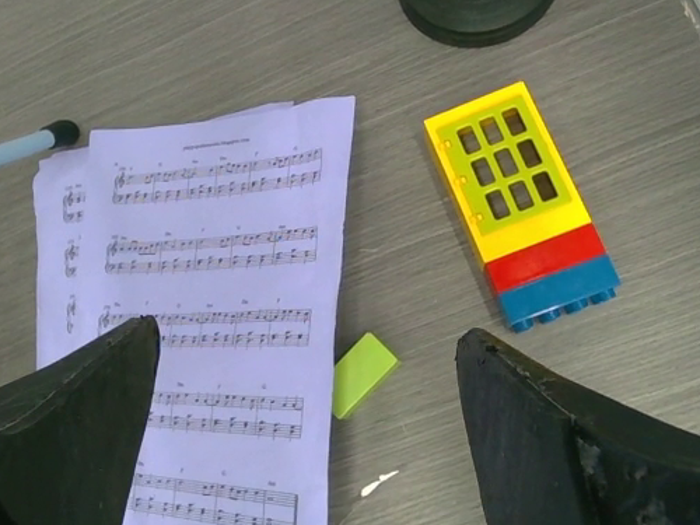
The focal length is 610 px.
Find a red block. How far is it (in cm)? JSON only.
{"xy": [570, 248], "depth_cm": 34.0}
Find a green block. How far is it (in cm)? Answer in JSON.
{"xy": [367, 363], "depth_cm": 36.1}
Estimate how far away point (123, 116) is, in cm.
46.0
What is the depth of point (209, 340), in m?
0.39
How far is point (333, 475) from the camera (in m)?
0.38
